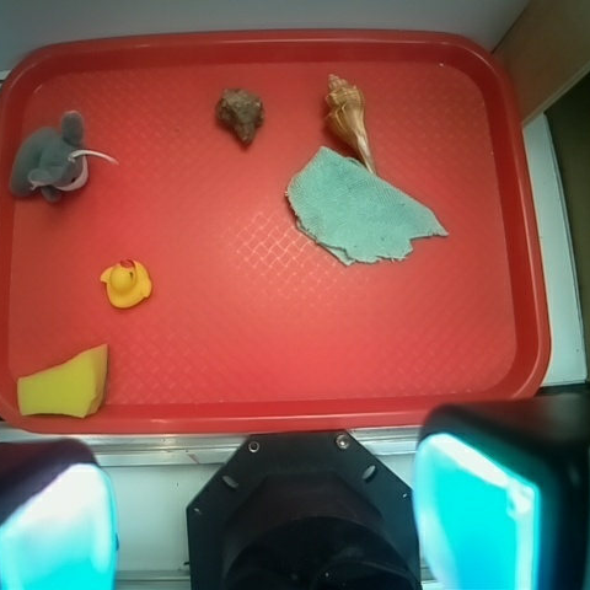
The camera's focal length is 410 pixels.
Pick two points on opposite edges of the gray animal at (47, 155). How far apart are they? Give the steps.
True size ≈ 5.0 cm
Opposite edges: (32, 134), (73, 190)
Apparent size = sqrt((73 - 32)^2 + (190 - 134)^2) = 69 px
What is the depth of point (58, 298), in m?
0.291
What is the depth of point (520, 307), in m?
0.288
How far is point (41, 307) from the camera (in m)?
0.290
